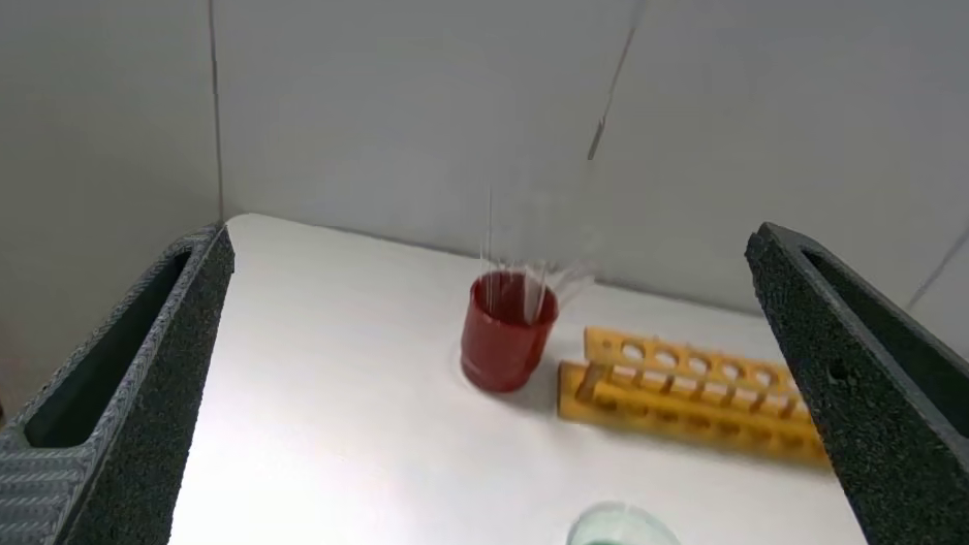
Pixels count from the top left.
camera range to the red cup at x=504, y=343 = 59 cm
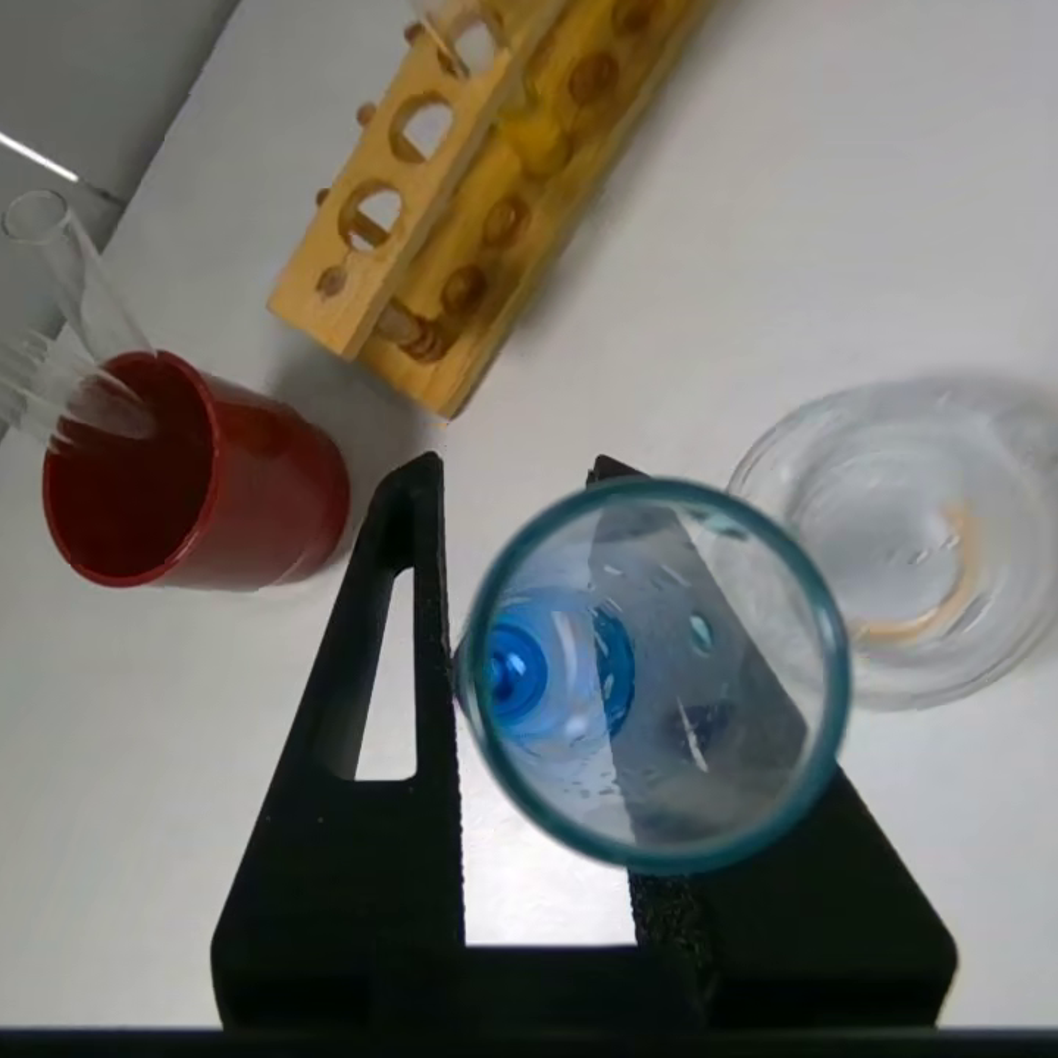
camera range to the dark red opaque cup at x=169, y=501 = 37 cm
